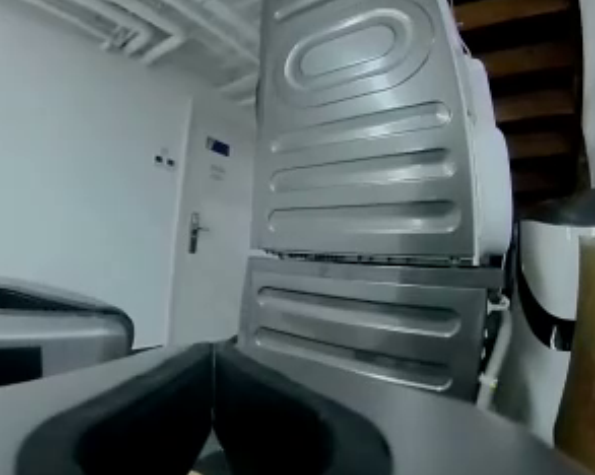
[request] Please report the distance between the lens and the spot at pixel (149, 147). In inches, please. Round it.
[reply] 74 in
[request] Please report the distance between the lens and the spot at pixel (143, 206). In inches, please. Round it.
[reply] 74 in
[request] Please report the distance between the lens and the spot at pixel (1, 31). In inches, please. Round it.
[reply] 38 in
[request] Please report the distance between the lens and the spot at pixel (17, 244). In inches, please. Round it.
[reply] 48 in
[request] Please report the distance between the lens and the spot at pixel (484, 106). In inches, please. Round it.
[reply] 23 in
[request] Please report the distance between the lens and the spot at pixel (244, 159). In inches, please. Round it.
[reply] 105 in
